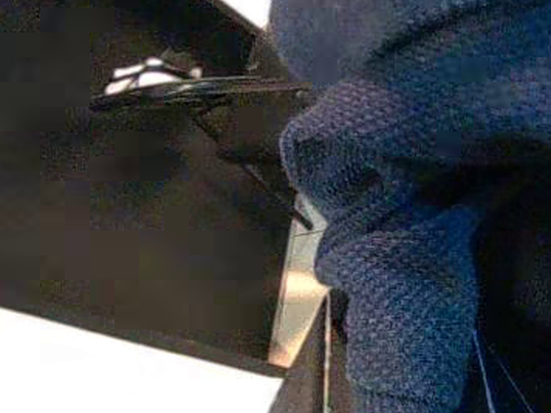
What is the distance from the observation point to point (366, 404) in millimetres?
67

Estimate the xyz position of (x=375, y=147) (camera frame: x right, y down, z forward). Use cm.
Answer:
(1.1, -0.6, 6.7)

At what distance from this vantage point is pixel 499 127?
59 mm

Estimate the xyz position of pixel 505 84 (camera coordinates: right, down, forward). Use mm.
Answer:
(22, -12, 58)

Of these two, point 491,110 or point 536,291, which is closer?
point 491,110

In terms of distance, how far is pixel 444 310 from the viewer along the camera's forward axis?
0.228ft

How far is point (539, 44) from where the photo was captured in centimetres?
5.6

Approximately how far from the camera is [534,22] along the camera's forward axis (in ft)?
0.18

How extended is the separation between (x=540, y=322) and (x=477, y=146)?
0.05 metres

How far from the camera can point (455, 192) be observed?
2.83 inches

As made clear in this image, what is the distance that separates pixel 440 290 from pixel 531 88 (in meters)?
0.03

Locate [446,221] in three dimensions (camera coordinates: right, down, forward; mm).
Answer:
(20, 2, 71)

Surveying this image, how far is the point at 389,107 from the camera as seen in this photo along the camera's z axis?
0.07 metres

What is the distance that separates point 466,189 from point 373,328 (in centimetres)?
2.0

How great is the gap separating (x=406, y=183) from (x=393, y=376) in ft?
0.07

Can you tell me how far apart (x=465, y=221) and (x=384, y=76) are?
0.065 ft

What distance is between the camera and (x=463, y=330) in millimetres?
70

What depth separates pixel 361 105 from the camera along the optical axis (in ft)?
0.22
